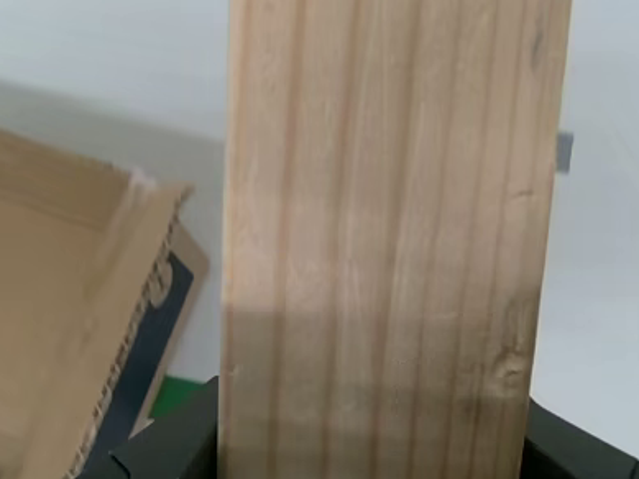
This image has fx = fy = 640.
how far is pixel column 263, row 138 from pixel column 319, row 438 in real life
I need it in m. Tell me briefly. Pixel column 319, row 438 and pixel column 263, row 138 are 0.04 m apart.
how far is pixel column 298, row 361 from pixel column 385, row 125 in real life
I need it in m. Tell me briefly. Pixel column 385, row 125 and pixel column 298, row 361 are 0.03 m apart.
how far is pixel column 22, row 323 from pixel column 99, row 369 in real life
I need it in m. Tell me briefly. Pixel column 99, row 369 and pixel column 22, row 323 are 0.19 m apart.
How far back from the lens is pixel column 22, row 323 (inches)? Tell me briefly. The distance between the lens and pixel column 22, row 323 is 14 in.
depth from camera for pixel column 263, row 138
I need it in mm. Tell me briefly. Looking through the camera, pixel column 263, row 138 is about 72 mm away.
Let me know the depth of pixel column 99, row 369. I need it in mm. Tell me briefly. The range from the camera to pixel column 99, row 369 is 185 mm.
